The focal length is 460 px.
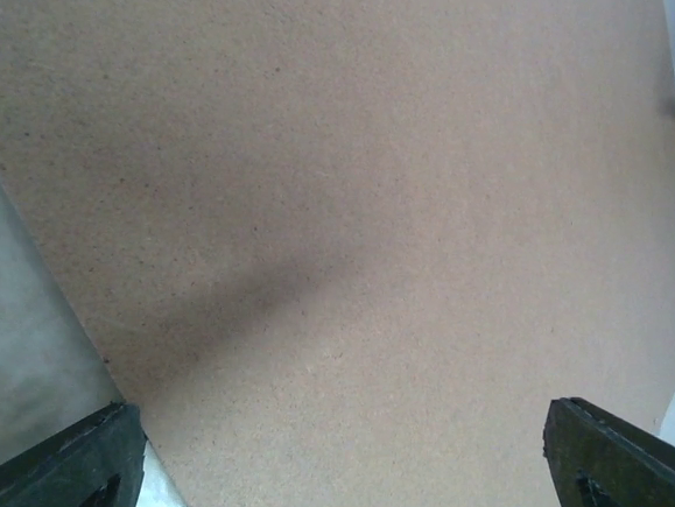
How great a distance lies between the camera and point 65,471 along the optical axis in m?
0.069

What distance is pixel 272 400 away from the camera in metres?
0.119

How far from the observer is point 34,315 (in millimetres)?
87

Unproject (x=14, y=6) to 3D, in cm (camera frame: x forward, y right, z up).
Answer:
(8.6, -6.1, 4.7)

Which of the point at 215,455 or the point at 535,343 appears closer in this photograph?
the point at 215,455

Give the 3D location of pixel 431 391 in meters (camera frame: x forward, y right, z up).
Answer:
(0.160, 0.033, -0.049)

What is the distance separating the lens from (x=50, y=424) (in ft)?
0.288

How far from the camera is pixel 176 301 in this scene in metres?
0.104

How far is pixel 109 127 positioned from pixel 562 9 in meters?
0.230

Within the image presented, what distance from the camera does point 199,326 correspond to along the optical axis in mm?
108

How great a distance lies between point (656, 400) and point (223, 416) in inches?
12.89

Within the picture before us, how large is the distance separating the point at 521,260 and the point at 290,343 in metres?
0.122

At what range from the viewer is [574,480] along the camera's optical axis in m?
0.082

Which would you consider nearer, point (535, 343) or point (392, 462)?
point (392, 462)

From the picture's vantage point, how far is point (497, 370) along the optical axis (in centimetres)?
18.7

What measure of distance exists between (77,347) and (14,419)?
0.016 meters

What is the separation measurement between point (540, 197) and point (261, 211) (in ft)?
0.481

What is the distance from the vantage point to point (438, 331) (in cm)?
16.3

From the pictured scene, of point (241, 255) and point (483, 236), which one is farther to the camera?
point (483, 236)

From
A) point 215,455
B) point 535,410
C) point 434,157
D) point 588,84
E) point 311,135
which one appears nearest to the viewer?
point 215,455

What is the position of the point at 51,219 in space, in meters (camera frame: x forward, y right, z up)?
(0.089, -0.056, 0.007)

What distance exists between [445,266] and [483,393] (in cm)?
5.6

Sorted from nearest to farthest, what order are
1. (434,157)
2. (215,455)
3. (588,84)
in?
1. (215,455)
2. (434,157)
3. (588,84)
